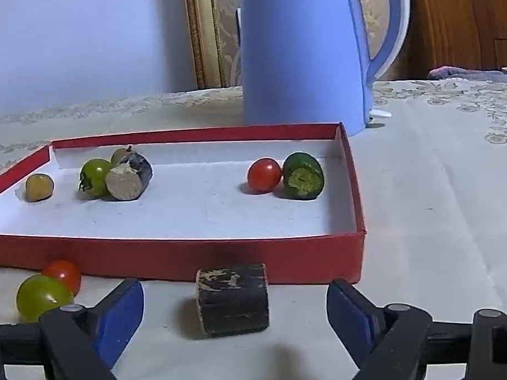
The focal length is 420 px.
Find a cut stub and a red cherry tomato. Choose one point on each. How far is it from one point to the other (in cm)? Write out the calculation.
Cut stub: pixel (232, 294), depth ≈ 18.5 cm
Red cherry tomato: pixel (262, 176), depth ≈ 32.8 cm
Gap across the image ≈ 6.2 cm
Depth gap = 32.8 - 18.5 = 14.3 cm
Straight-line distance = √(gap across the image² + depth gap²) = √(6.2² + 14.3²) = 15.6 cm
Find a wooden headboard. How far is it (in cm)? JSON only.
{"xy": [489, 8], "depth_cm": 102.1}
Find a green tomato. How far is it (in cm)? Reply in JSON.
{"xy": [39, 294], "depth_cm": 20.3}
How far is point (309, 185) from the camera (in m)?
0.314
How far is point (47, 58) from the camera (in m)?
1.101
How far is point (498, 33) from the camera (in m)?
1.039
